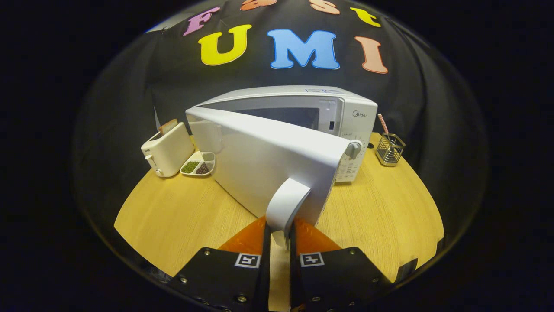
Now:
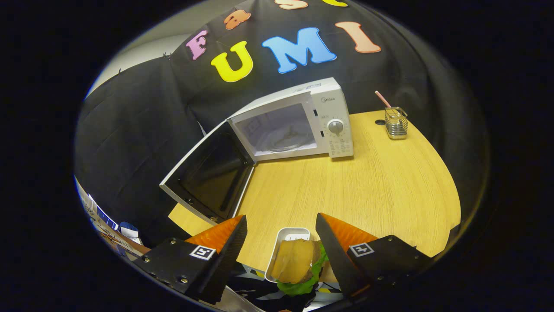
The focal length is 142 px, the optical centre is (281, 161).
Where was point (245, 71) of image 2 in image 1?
[231, 56]
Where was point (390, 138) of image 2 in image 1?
[381, 164]
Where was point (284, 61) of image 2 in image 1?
[281, 56]
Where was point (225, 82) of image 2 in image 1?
[202, 64]
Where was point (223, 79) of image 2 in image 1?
[201, 60]
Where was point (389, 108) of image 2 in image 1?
[385, 133]
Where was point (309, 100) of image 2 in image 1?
[330, 107]
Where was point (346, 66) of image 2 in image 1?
[346, 78]
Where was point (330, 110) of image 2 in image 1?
[356, 128]
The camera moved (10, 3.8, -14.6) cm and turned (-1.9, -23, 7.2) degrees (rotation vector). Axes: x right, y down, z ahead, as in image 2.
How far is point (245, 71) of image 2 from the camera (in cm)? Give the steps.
Same point in image 1: (231, 56)
Lens distortion: too large to triangulate
Estimated depth ≈ 67.6 cm
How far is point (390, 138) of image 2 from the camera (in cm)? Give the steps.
Same point in image 1: (381, 164)
Lens distortion: too large to triangulate
Estimated depth ≈ 38.6 cm
